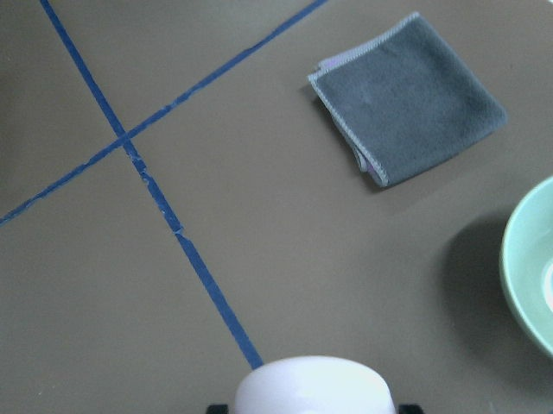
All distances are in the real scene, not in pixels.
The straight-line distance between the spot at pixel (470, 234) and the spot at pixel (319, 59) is 21.8 cm.
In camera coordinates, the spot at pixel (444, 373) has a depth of 27.2 cm.
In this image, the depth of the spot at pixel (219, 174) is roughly 36.9 cm.
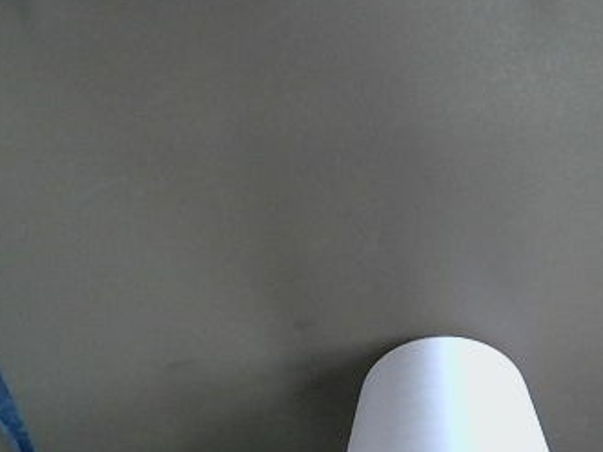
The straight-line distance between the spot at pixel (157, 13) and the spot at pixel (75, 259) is 9.1 cm.
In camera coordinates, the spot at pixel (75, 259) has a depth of 27.7 cm.
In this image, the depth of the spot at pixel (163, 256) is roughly 27.2 cm.
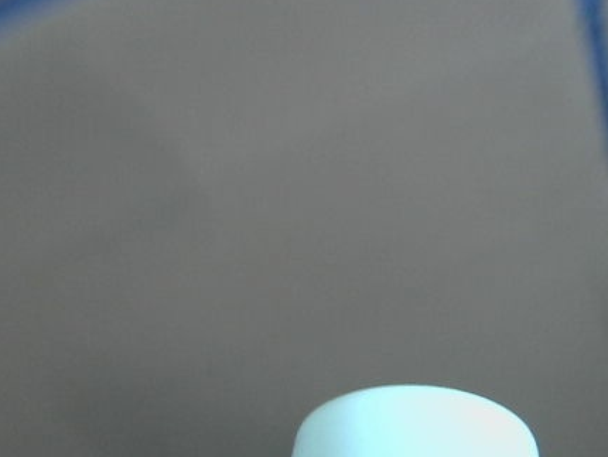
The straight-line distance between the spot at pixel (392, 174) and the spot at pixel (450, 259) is 4.9 cm.
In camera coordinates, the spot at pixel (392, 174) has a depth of 28.5 cm.
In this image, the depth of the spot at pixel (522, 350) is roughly 31.1 cm.
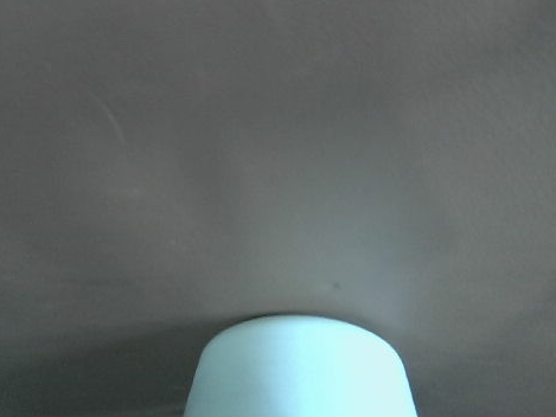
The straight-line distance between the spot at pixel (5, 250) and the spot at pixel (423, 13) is 10.5 cm.
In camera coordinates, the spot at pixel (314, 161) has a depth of 10.1 cm.
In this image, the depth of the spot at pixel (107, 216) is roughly 11.5 cm.
